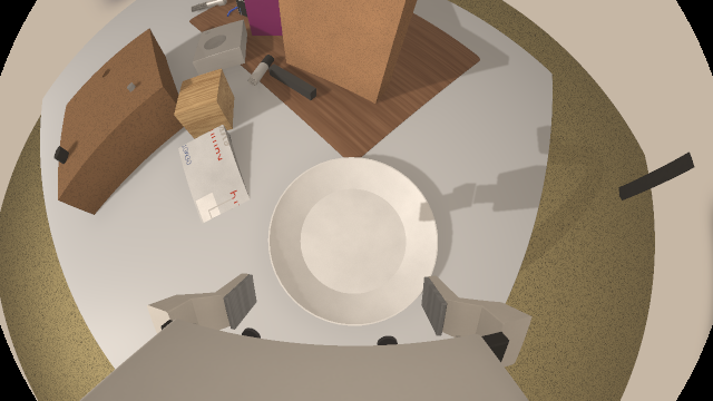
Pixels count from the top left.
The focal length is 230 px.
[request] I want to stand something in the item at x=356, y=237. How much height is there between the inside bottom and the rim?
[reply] 0.016 metres
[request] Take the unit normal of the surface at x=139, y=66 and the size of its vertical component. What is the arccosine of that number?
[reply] 0°
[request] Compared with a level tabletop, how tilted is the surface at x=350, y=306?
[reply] 29°
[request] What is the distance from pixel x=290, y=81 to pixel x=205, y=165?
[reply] 0.140 metres
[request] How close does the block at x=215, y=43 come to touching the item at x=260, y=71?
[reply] 0.032 metres
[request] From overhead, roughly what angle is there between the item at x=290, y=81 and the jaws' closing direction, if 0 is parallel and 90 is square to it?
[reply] 38°
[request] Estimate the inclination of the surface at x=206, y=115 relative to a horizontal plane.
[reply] 90°
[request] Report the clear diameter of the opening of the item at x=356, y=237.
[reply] 0.153 metres
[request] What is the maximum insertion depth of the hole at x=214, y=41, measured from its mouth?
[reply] 0.012 metres
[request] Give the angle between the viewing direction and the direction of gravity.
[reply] 18°
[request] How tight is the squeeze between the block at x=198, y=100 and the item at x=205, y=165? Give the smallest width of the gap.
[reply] 0.007 metres
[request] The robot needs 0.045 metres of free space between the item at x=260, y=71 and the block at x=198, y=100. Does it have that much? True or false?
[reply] false
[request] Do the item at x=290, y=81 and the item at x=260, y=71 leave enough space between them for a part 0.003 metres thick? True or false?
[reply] true
